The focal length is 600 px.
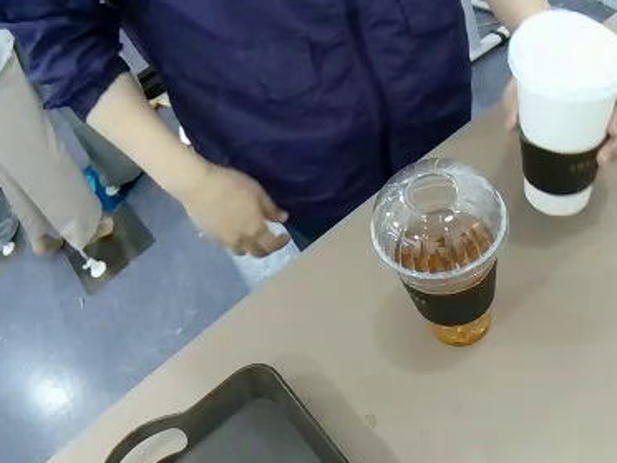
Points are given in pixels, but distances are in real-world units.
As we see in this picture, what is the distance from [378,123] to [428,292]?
322mm

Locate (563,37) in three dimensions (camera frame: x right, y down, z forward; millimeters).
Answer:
(183, -148, 401)

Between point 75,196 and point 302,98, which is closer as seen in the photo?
point 302,98

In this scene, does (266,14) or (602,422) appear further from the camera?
(266,14)

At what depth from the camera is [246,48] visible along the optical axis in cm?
56.8

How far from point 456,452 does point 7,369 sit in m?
1.86

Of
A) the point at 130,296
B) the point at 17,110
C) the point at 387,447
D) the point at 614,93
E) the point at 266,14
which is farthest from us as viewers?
the point at 130,296

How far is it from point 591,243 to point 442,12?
307 millimetres

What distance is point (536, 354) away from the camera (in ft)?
1.53

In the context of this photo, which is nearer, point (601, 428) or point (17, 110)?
point (601, 428)

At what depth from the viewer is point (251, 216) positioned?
64.2 cm

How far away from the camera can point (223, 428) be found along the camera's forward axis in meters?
0.52

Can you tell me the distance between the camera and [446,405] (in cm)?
46.6

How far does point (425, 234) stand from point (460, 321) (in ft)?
0.30

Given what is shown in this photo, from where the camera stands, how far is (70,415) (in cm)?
166.1

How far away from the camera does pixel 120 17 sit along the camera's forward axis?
1.938 feet

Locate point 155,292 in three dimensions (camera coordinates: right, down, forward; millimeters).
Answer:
(-478, 182, 1824)

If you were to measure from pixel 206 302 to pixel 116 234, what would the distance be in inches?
20.66

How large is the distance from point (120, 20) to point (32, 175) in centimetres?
129.3

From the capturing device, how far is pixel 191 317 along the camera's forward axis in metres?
1.72

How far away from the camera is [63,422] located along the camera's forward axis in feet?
5.41

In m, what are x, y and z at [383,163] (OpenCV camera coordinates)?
(0.091, -0.084, 0.731)

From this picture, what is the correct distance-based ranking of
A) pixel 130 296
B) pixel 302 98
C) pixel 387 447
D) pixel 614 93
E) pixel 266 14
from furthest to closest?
pixel 130 296 > pixel 302 98 > pixel 266 14 > pixel 387 447 > pixel 614 93
